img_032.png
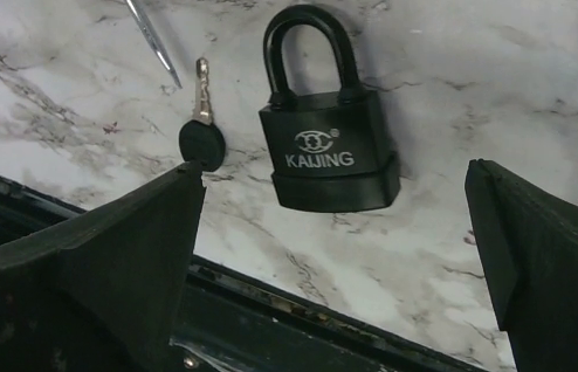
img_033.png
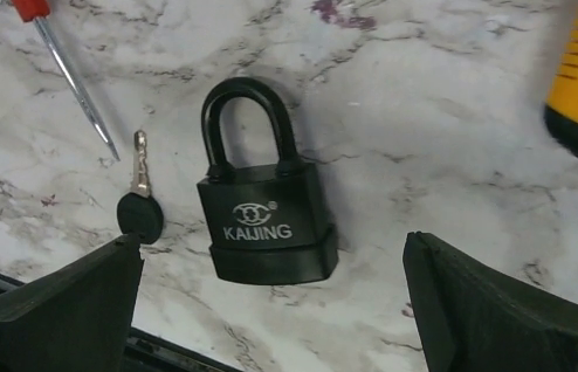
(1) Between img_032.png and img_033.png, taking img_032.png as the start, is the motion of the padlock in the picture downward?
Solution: Yes.
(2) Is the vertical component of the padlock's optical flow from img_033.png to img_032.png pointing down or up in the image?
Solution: Up.
